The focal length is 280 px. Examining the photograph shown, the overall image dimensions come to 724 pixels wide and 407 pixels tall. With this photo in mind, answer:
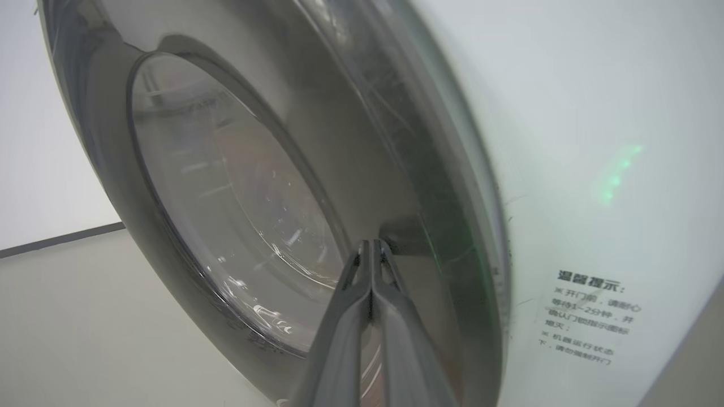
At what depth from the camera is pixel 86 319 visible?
783mm

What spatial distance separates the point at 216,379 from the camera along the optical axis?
1.969 feet

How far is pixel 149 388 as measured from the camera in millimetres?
593

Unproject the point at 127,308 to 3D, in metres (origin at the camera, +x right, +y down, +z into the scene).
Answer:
(-0.711, 0.325, 0.820)

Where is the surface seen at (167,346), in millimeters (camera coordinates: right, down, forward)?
(-491, 367, 688)

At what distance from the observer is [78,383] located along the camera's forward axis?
2.009 ft

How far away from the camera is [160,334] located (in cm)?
72.5

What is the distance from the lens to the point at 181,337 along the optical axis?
71.1 centimetres

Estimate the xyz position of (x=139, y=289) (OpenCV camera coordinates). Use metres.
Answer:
(-0.719, 0.284, 0.882)

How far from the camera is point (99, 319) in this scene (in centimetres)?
79.1

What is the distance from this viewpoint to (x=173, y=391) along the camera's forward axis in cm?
58.3

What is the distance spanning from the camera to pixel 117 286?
890 millimetres
